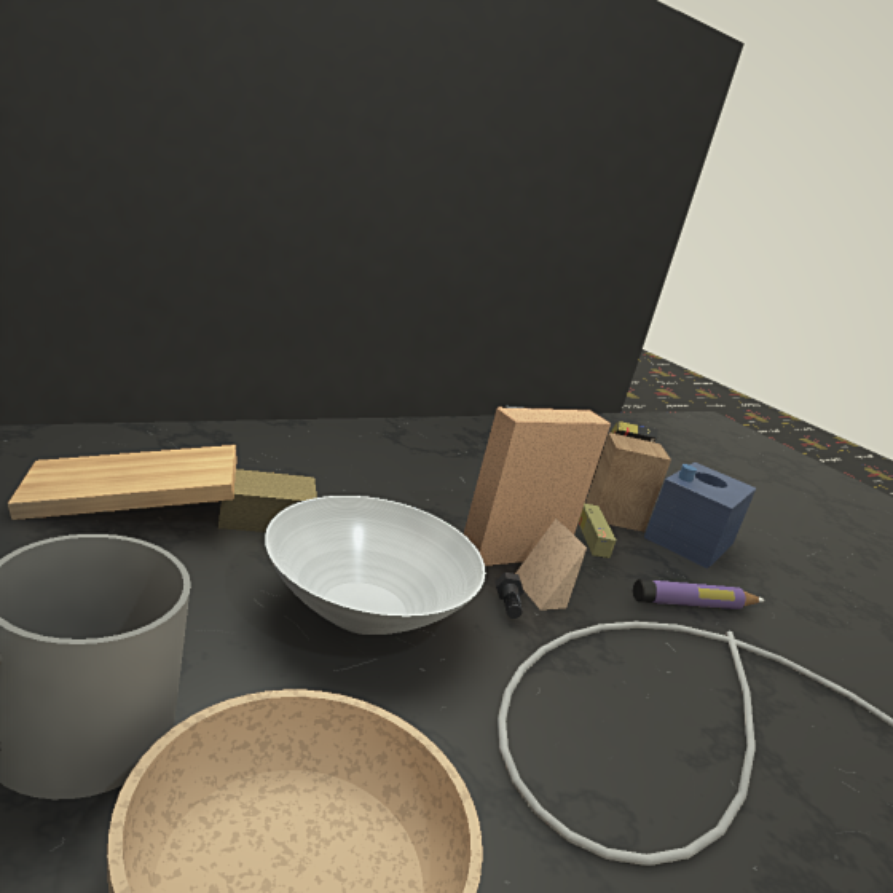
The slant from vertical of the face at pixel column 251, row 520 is 0°.
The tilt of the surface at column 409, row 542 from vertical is 43°.
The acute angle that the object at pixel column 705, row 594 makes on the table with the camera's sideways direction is 12°.
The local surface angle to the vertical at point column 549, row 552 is 24°.
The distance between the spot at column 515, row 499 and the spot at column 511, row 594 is 7.7 cm.
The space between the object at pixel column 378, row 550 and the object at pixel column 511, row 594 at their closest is 4.3 cm.
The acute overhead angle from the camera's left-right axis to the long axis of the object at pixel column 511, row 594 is 88°.
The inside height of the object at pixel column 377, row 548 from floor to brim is 4.6 cm.
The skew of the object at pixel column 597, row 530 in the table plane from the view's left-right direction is 87°.
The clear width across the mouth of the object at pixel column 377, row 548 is 14.1 cm.
